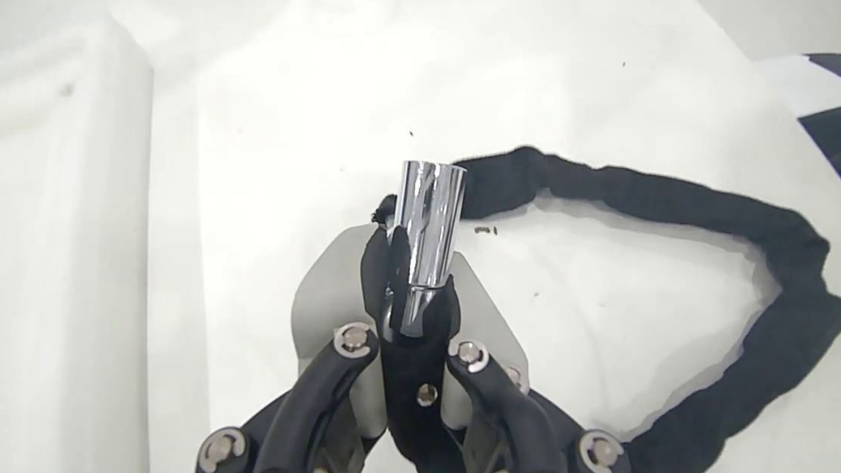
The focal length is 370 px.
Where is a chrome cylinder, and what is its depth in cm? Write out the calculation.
Location: (431, 190)
Opposite edges: (407, 335), (436, 163)
Apparent size = √((436 − 407)² + (335 − 163)²) = 174 px
Real size ≈ 5.2 cm
Distance = focal length × real size / apparent size = 370 × 5.2 / 174 = 11.1 cm
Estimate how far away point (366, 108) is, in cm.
22.8
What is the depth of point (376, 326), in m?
0.10
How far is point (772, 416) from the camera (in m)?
0.15
